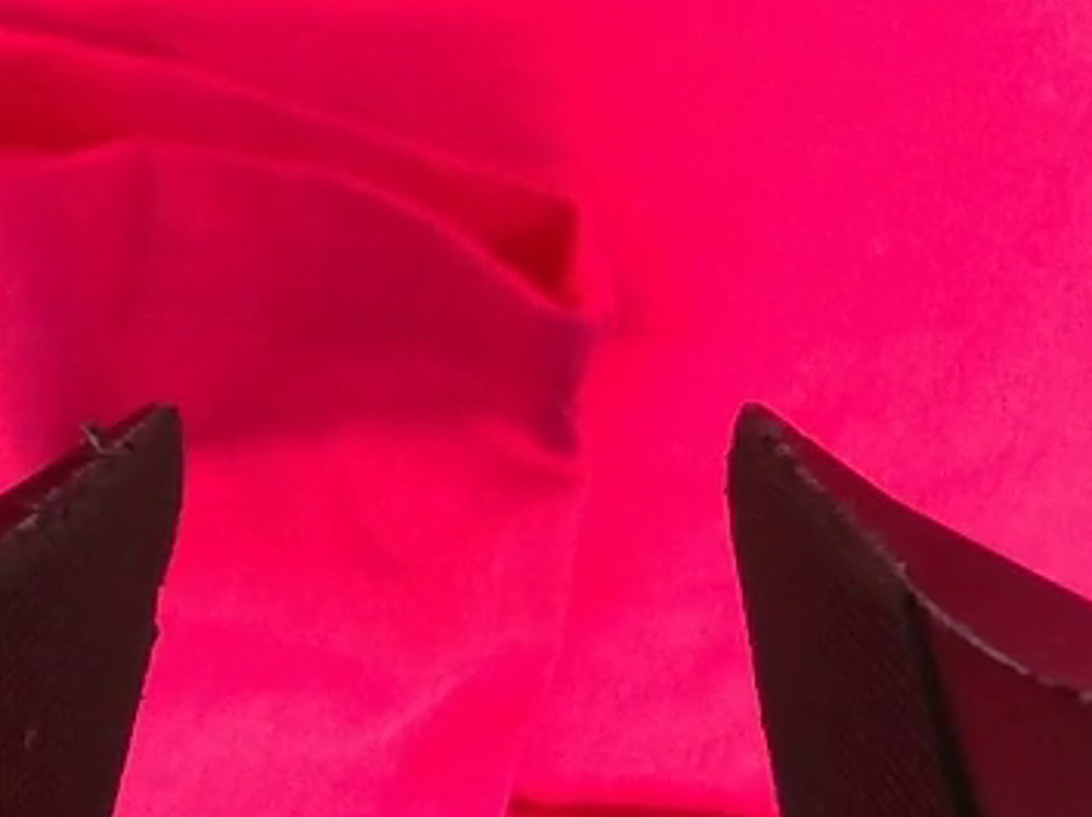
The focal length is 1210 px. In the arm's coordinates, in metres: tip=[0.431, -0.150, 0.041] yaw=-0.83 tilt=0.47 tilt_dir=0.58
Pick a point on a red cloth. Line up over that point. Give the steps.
Red cloth: pixel (459, 17)
Where the gripper would land: (435, 408)
Error right in the image: about 0.003 m
Error up in the image: about 0.054 m
Image right, in the arm's axes = (cos(yaw), sin(yaw)) = (cos(-0.83), sin(-0.83)) = (0.675, -0.738)
Image up, in the arm's axes = (-sin(yaw), cos(yaw)) = (0.738, 0.675)
Move = error right * image right + error up * image up = 0.003 * (0.675, -0.738) + 0.054 * (0.738, 0.675) = (0.042, 0.034) m
New position = tip + move = (0.431, -0.150) + (0.042, 0.034) = (0.473, -0.116) m
Distance to move = sqrt(0.042^2 + 0.034^2) = 0.054 m
Lined up before moving (within 0.02 m)? 0.054 >= 0.02, so no
